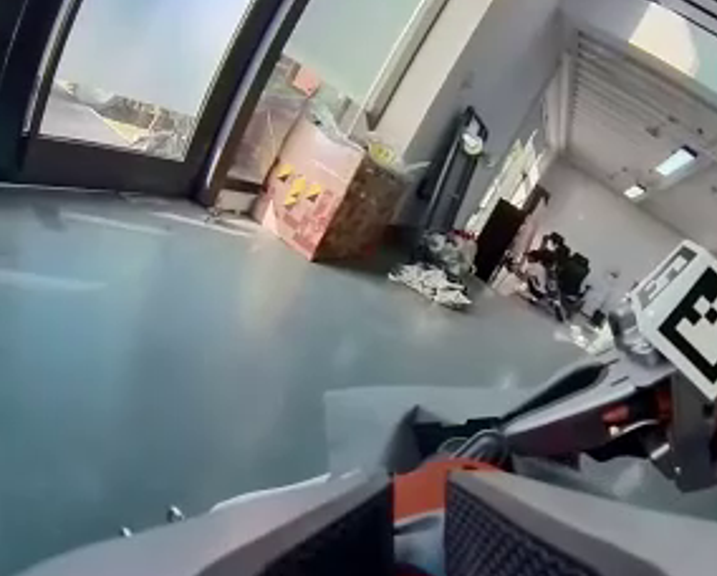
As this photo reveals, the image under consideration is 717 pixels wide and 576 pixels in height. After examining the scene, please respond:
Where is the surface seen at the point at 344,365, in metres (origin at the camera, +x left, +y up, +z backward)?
(0.040, -0.206, -1.020)

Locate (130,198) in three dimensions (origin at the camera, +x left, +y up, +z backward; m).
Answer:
(0.802, 0.310, -1.258)

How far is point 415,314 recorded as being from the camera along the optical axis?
1.619 meters

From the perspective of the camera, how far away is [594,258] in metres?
5.586

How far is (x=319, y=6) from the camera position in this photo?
1423 millimetres

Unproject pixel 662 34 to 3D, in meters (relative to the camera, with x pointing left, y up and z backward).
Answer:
(-2.248, 2.011, -2.053)

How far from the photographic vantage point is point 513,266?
537.7 centimetres

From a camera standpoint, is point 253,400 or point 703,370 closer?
point 703,370

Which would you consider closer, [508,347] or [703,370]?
[703,370]

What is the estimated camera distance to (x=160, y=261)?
102.6cm

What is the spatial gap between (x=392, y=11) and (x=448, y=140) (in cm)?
87.8

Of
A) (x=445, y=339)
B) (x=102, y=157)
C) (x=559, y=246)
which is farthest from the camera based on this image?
(x=559, y=246)

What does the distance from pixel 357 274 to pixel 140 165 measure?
0.963 meters

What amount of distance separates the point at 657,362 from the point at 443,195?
2.417 metres

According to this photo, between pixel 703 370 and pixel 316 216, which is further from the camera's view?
pixel 316 216

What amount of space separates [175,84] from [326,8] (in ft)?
2.457

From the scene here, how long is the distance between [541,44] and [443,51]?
1.402m

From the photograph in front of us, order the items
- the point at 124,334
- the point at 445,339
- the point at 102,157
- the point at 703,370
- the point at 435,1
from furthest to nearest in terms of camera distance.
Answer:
the point at 435,1 → the point at 445,339 → the point at 102,157 → the point at 124,334 → the point at 703,370

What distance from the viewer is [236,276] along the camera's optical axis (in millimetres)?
1165

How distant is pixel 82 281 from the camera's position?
78.9 cm

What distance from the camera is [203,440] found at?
60.8 cm

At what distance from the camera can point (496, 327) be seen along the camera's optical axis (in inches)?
81.24

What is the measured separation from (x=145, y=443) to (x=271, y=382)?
0.311 m
